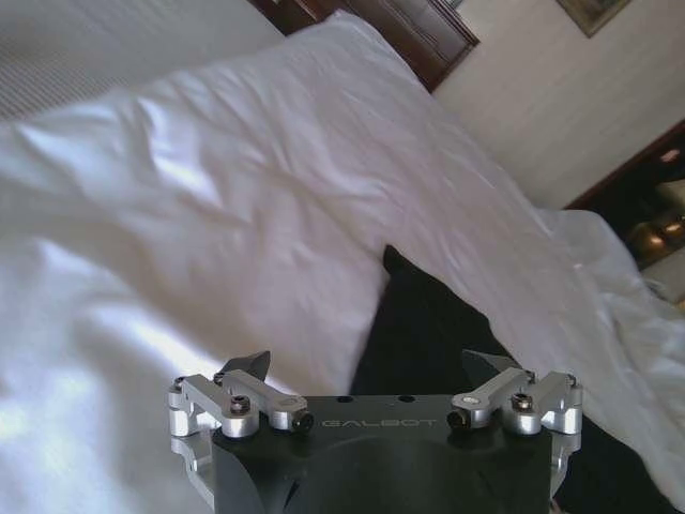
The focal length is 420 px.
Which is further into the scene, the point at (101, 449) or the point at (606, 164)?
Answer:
the point at (606, 164)
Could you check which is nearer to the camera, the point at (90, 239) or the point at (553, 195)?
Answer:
the point at (90, 239)
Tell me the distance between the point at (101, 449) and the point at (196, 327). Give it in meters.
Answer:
approx. 0.08 m
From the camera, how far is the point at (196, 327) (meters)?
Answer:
approx. 0.24 m
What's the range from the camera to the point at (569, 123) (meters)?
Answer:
approx. 3.24 m
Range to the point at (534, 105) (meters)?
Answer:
approx. 3.21 m
